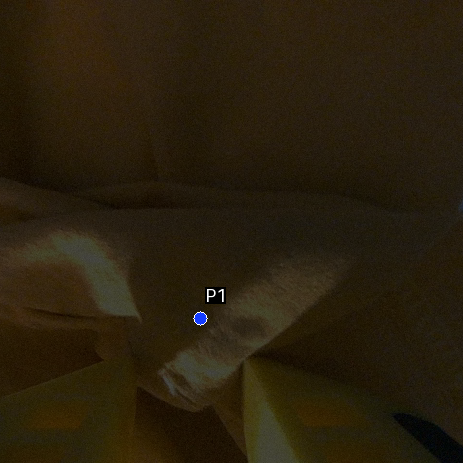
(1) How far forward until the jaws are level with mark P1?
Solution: 1 cm.
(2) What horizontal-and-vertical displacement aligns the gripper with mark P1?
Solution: 0 cm right / 1 cm up.
